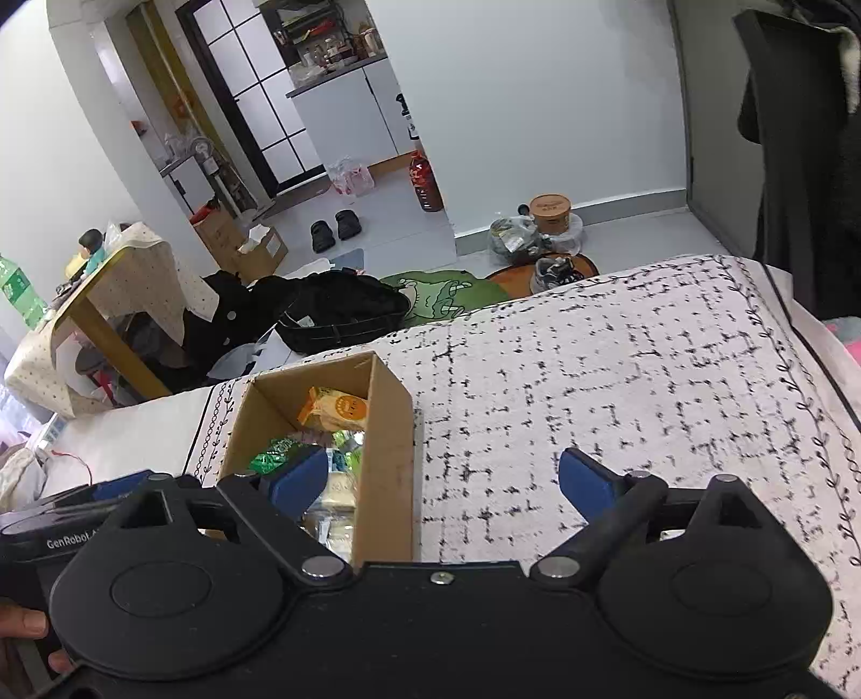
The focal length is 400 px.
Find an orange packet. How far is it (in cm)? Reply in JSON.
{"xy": [336, 412], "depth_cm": 37.7}
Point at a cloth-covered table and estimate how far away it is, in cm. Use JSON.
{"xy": [107, 300], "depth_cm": 98.8}
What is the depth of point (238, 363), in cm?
126.6
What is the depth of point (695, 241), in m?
1.13
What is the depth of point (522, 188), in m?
1.30
